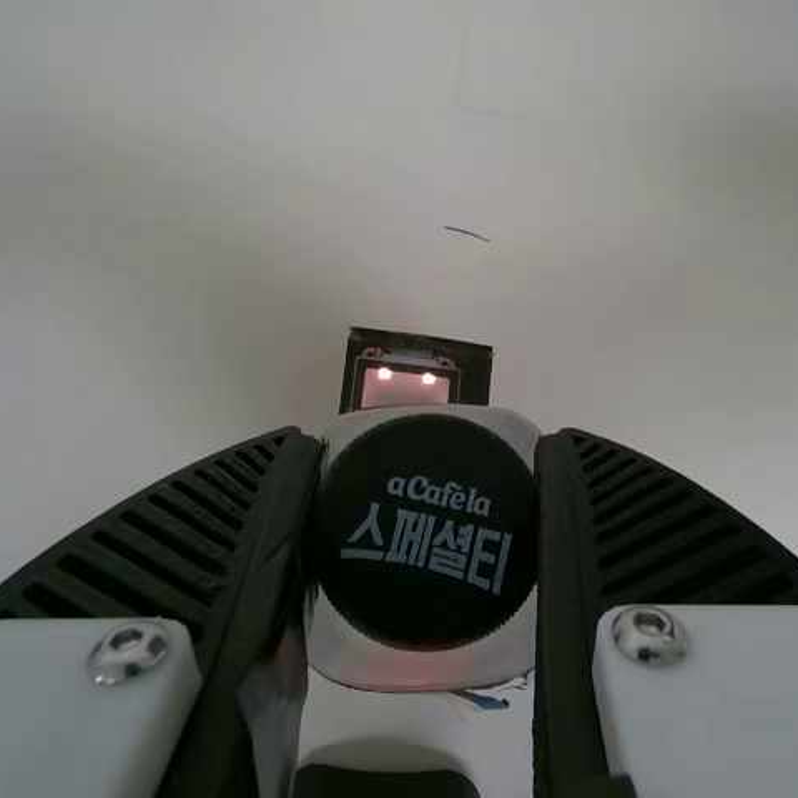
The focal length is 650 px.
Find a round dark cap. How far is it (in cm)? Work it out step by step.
Position in the image: (424, 552)
Opposite edges: (421, 649), (428, 415)
Span in the image = √((428 − 421)² + (649 − 415)²) = 234 px
Actual span ≈ 3.7 cm
Distance = focal length × actual span ÷ span in the image = 650 × 3.7 ÷ 234 = 10.3 cm
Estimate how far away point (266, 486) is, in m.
0.105
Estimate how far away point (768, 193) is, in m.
0.372
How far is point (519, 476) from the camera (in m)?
0.109
